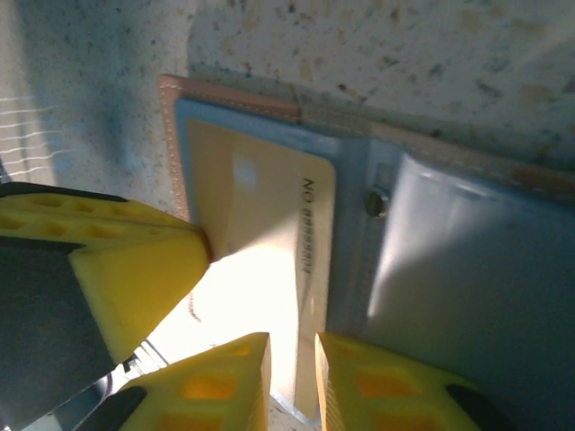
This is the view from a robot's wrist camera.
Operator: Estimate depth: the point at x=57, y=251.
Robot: About 8 cm from the camera.
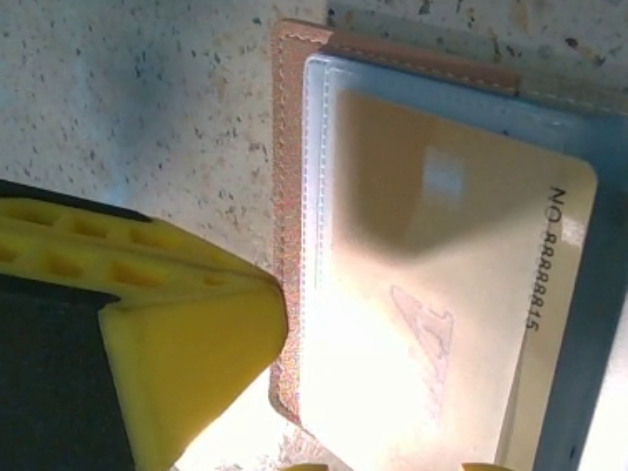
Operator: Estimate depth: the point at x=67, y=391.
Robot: About 11 cm from the camera.
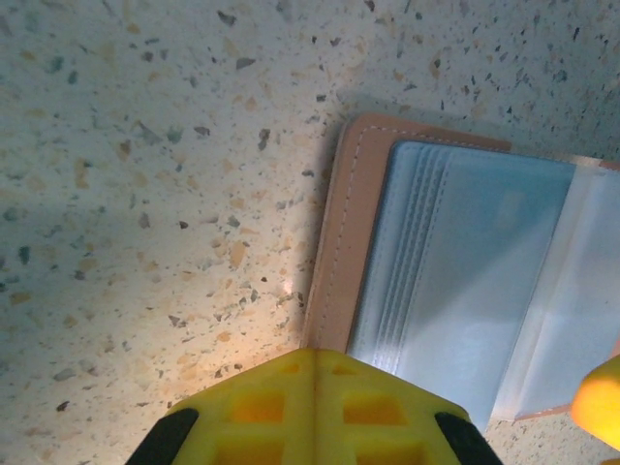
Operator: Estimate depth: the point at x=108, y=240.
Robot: About 7 cm from the camera.
